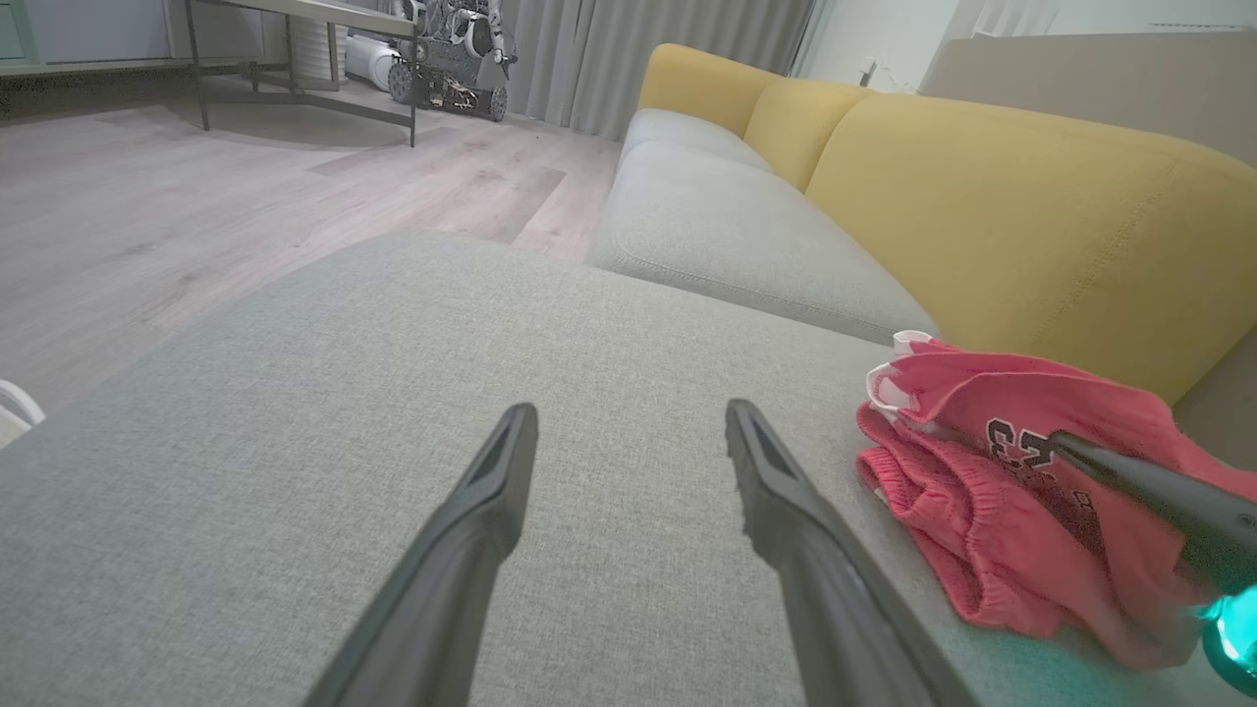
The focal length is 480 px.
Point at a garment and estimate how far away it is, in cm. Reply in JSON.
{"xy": [992, 491], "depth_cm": 22.8}
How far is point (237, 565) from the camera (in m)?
0.181
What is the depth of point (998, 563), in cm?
22.1
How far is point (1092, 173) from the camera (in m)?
0.614
